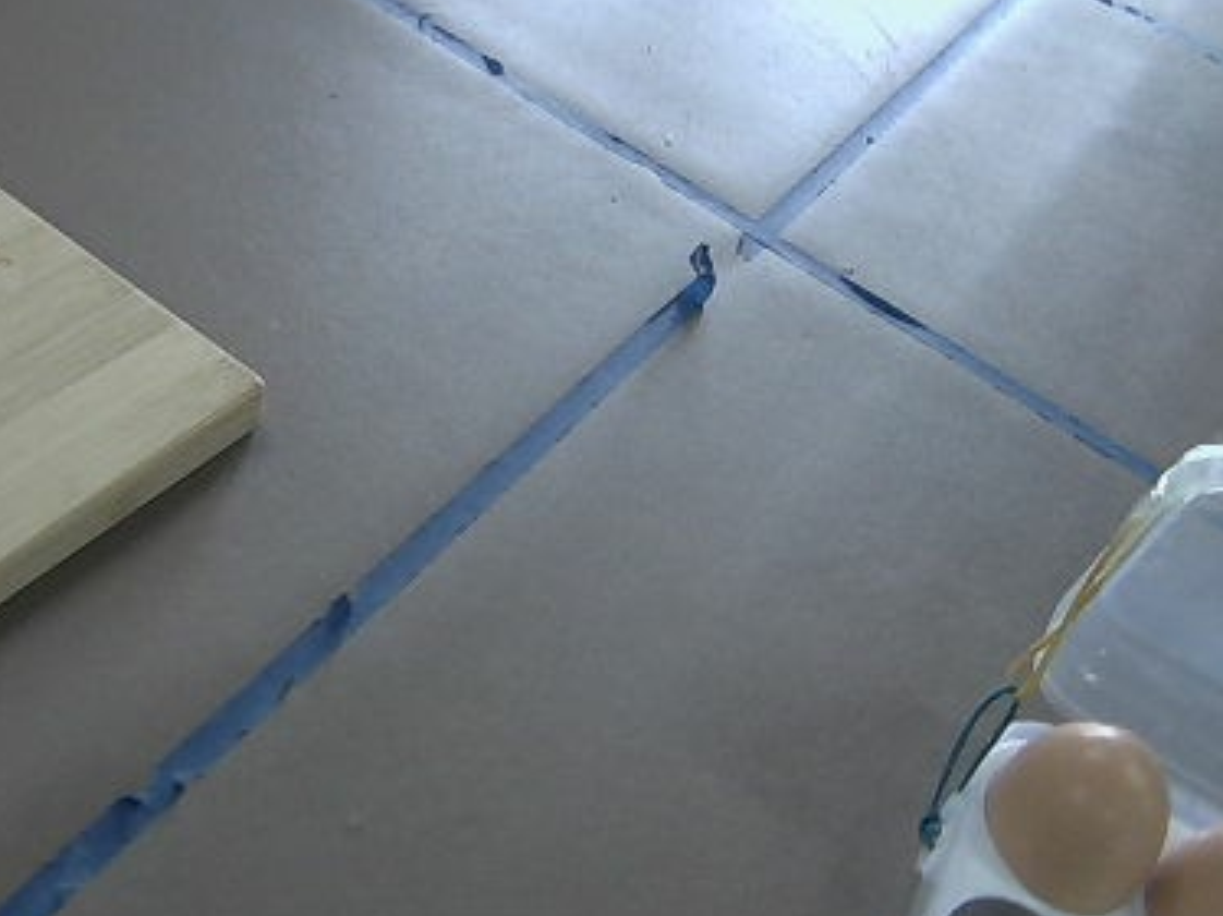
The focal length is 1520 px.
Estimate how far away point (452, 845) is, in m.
0.37
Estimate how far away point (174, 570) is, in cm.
41.0
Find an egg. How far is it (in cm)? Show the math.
Position in the image: (1074, 809)
Endpoints: (1020, 880), (1149, 750)
Span in the image = √((1149 - 1020)² + (880 - 750)²) = 183 px
True span ≈ 4.6 cm
Depth = focal length · true span / span in the image = 1520 · 4.6 / 183 = 38.2 cm
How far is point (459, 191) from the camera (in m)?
0.57
